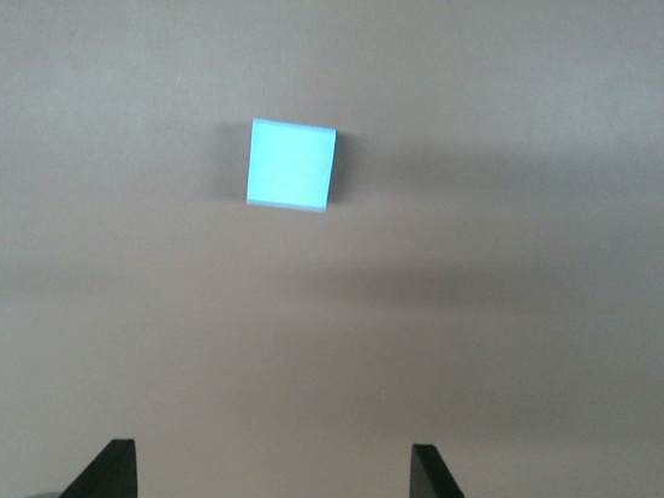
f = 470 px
In the wrist camera's image, what's the vertical gap between the blue block at x=292, y=165 and the gripper's pointing direction? [centimeters] Round it. up: 14 centimeters
After going 10 centimeters forward, am I still short of the blue block at x=292, y=165? yes
